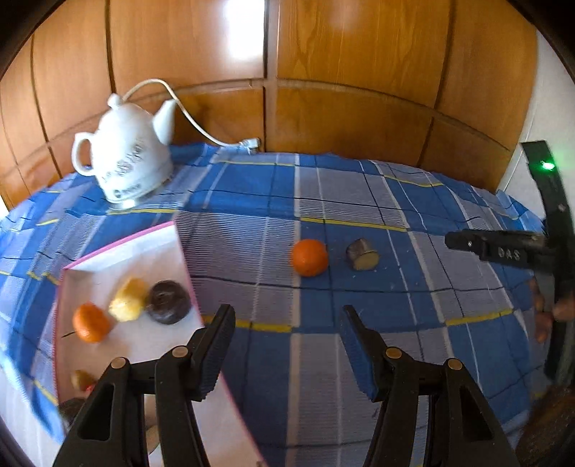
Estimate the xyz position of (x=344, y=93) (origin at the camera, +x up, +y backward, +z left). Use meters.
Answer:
(0.325, -0.360, -0.122)

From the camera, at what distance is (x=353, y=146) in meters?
0.452

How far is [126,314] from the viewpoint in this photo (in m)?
0.166

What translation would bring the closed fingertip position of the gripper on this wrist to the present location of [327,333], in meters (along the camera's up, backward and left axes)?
(-0.044, -0.065, -0.040)

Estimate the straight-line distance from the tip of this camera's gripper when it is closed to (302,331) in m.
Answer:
0.080

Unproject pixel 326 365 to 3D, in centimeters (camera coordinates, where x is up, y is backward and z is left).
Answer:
(-10.1, -17.5, -3.6)

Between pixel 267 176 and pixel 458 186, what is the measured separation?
495mm

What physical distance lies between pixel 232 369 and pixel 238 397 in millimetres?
25

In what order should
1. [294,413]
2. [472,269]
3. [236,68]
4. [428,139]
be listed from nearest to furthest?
[294,413]
[472,269]
[236,68]
[428,139]

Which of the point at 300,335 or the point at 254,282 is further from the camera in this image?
the point at 254,282

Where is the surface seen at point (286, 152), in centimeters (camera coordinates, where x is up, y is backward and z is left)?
(21.4, -45.0, -0.2)

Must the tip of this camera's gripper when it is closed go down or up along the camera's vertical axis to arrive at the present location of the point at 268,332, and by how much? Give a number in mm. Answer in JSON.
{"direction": "down", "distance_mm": 41}

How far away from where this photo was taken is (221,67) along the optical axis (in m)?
0.316

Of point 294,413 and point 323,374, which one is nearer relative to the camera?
point 294,413

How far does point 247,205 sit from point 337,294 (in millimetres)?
180

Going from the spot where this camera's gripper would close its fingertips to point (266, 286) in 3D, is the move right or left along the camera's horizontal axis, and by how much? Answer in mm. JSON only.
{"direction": "left", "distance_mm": 20}

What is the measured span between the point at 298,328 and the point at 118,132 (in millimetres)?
379

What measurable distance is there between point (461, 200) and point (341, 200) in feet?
0.961

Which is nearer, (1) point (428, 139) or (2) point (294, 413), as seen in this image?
(2) point (294, 413)

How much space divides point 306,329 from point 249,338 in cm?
5.4

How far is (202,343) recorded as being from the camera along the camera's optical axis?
3.16 inches

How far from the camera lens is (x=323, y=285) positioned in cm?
23.4

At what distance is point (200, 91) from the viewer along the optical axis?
353 mm

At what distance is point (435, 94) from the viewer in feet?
1.046

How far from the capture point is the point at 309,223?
0.297 m

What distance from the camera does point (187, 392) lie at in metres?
0.058

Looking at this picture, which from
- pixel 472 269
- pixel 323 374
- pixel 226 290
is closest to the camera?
pixel 323 374
